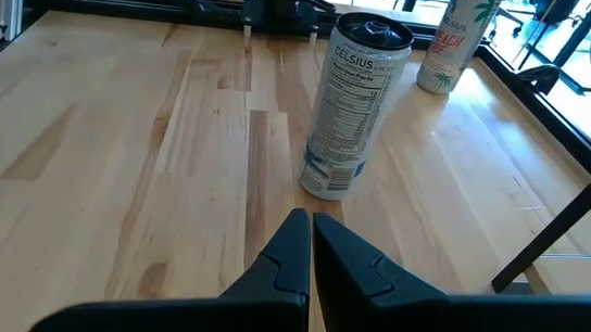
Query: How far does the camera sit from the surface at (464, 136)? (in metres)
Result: 0.451 m
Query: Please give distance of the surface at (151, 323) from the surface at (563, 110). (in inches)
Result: 24.4 in
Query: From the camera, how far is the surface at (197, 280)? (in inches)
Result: 10.1 in
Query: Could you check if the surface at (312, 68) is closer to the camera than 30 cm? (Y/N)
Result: N
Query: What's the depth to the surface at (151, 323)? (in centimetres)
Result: 3.5 cm
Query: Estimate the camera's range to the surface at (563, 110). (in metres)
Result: 0.505 m
